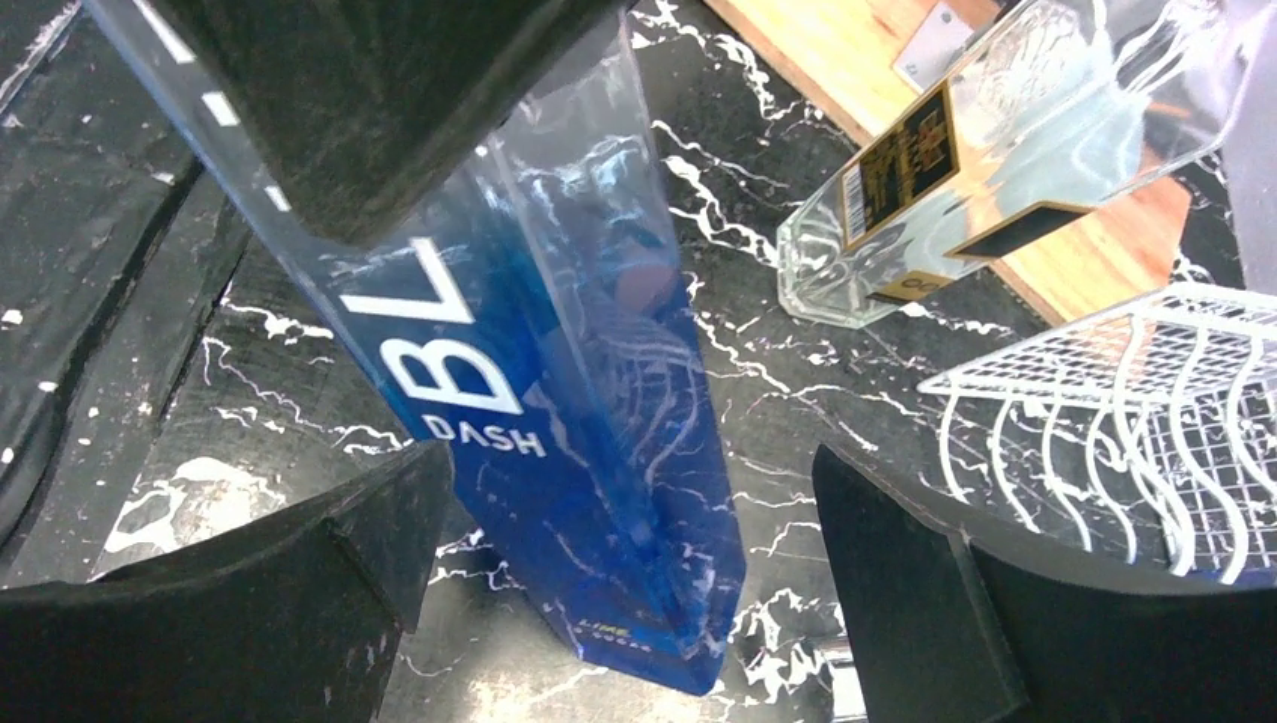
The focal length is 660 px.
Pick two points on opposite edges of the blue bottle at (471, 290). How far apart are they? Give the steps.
True size ≈ 7.4 cm
Endpoints: (365, 370), (654, 154)
Size in pixels = √((654 - 365)² + (370 - 154)²) = 361 px
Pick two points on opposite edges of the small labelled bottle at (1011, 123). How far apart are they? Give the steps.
True size ≈ 8.0 cm
Endpoints: (971, 44), (1062, 224)
Size in pixels = √((1062 - 971)² + (224 - 44)²) = 202 px
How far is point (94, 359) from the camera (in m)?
0.25
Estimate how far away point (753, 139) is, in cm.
39.9
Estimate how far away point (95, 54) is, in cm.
27.8
